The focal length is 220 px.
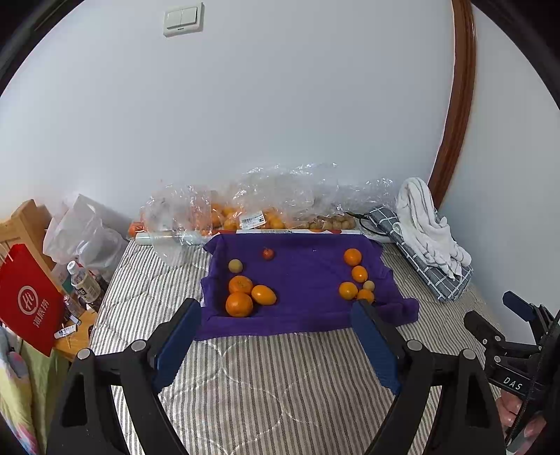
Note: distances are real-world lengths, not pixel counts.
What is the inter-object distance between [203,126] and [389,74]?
0.50 m

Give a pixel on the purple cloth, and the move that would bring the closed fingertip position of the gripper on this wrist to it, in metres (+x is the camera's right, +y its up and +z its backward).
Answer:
[308,273], offset (0.060, -0.024, -0.285)

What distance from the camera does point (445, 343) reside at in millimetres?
284

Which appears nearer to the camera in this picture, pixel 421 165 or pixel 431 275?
pixel 431 275

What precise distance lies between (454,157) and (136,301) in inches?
37.71

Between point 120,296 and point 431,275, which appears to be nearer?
point 120,296

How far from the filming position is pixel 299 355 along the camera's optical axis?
0.29m

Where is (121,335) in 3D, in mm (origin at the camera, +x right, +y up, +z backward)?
(-262, -156, -267)

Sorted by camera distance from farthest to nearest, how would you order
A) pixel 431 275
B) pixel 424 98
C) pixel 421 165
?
pixel 421 165 > pixel 424 98 > pixel 431 275

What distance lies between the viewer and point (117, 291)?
333 millimetres

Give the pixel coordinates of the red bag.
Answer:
(30, 303)

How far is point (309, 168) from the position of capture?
485 mm

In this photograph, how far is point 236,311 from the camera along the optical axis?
12.03 inches

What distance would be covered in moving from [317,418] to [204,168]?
55.8 centimetres

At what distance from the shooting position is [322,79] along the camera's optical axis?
391 mm

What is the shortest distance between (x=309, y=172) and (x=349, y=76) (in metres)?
0.28

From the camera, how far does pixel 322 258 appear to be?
1.474 feet

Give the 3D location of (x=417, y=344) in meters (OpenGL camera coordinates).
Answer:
(0.058, -0.042, -0.068)

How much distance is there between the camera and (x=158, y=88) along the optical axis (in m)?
0.34
